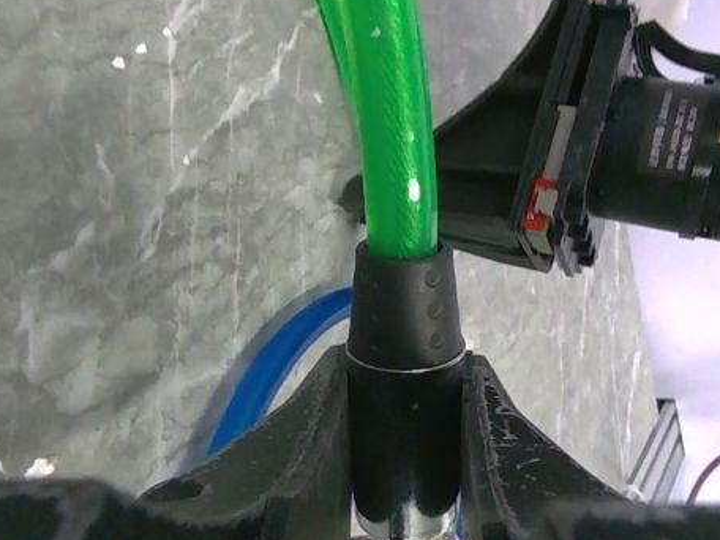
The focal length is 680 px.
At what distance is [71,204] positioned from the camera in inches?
8.04

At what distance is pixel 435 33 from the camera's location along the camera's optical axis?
1.256 ft

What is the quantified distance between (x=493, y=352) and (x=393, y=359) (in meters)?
0.29

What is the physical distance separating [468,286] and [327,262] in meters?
0.12

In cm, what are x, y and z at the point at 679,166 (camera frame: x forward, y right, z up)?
(22.8, 11.2, 3.6)

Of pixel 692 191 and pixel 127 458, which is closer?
pixel 127 458

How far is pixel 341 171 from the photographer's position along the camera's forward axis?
303 millimetres

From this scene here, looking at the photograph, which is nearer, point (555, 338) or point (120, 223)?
point (120, 223)

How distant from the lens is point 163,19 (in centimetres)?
23.7

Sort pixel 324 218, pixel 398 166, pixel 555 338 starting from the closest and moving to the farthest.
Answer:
pixel 398 166 → pixel 324 218 → pixel 555 338

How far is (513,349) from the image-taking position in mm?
421

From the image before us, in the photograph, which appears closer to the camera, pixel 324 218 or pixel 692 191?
pixel 692 191

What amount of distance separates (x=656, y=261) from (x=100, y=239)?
62.7 centimetres

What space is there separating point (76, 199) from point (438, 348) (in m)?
0.13

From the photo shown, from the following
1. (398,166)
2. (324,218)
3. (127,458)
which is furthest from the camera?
(324,218)

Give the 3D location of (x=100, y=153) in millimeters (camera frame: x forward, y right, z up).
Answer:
(213, -76, 34)

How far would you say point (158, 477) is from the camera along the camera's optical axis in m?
0.21

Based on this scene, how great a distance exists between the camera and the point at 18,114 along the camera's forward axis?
0.641ft

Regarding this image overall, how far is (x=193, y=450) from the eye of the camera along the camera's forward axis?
8.91 inches

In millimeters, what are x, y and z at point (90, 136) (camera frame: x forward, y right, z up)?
(211, -78, 39)

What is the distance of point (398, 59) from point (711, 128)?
0.16 metres

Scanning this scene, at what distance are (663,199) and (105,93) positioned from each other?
18.9 centimetres

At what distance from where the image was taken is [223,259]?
24.6 centimetres
